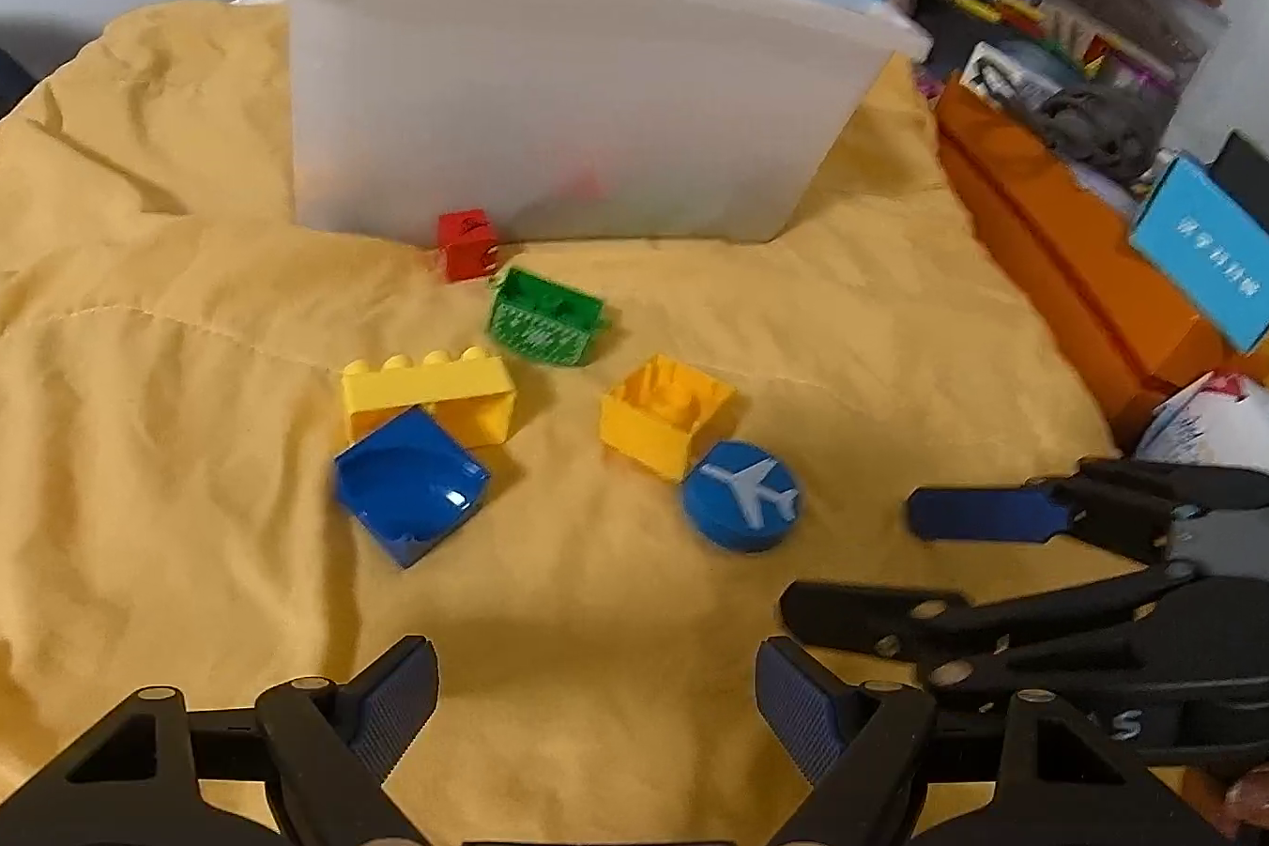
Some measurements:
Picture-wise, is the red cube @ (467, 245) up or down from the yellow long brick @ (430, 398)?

up

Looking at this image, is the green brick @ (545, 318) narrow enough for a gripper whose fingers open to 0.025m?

Nope

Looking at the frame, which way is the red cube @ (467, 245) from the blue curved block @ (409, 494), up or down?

up

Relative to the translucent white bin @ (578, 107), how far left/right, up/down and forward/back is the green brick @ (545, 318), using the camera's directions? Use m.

left by 0.011, down by 0.086 and back by 0.003

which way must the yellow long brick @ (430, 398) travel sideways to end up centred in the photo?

right

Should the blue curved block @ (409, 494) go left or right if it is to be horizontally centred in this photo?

right

